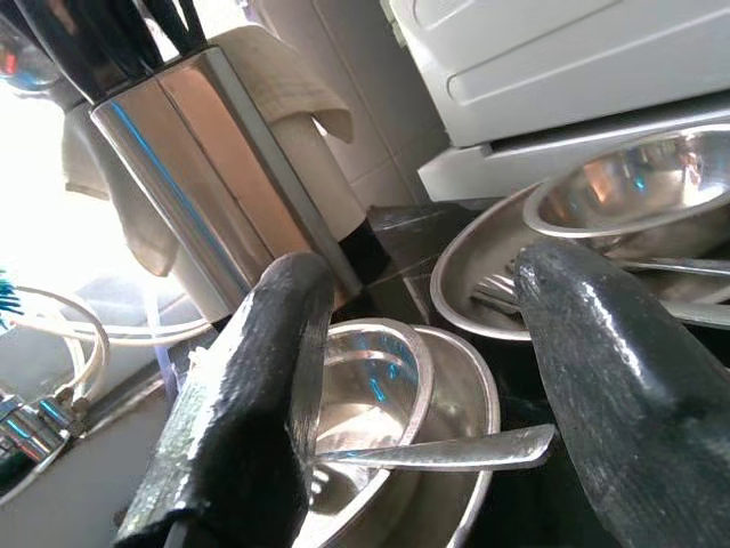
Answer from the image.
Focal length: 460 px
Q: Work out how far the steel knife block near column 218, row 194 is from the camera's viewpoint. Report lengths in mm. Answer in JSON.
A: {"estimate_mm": 340}
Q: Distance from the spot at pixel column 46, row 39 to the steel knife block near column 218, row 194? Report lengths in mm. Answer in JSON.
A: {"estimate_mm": 143}
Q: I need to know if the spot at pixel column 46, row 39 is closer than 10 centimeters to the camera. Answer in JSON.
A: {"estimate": false}
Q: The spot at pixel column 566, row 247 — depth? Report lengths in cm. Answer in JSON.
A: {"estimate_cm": 8.7}
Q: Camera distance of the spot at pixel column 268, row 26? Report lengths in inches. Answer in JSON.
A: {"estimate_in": 22.9}
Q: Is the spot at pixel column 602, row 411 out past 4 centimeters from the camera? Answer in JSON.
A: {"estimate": true}
